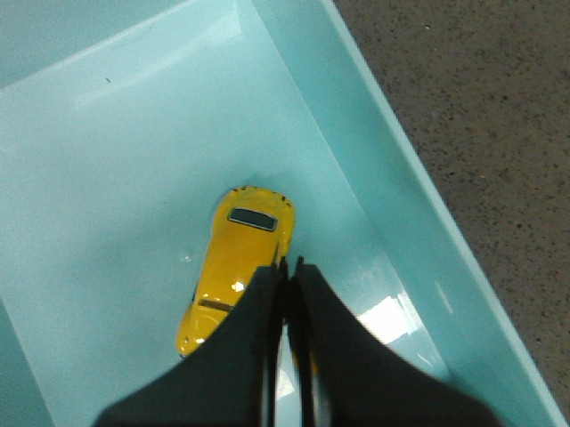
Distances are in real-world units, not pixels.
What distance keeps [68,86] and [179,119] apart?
0.08 metres

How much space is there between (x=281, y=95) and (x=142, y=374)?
18.9 centimetres

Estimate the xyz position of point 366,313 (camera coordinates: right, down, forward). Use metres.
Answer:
(0.048, 0.072, 0.261)

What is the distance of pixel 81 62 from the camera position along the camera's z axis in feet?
0.93

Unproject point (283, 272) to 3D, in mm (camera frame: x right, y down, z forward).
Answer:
(-1, 22, 122)

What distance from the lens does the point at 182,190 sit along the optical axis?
10.75 inches

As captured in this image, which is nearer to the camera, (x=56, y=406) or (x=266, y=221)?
(x=266, y=221)

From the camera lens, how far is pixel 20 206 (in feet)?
0.91

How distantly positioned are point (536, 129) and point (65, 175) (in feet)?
0.98

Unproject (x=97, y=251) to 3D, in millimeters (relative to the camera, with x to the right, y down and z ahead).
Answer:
(-116, 36, 271)

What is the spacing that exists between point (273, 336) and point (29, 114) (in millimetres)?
260

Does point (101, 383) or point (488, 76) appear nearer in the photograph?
point (101, 383)

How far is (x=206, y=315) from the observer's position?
233mm

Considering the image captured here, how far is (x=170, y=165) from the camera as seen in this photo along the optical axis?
27.5 cm

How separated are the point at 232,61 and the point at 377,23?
0.10 meters

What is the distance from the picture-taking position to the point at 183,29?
0.933ft

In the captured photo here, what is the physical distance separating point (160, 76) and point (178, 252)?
113mm

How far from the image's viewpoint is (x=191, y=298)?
0.27 meters

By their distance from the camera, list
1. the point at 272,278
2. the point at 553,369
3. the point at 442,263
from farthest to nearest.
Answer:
the point at 553,369
the point at 442,263
the point at 272,278

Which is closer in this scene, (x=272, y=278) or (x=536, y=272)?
(x=272, y=278)

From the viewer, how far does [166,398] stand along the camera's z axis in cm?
6.1

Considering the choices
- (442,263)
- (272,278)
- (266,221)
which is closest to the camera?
(272,278)

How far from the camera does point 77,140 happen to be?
280 mm
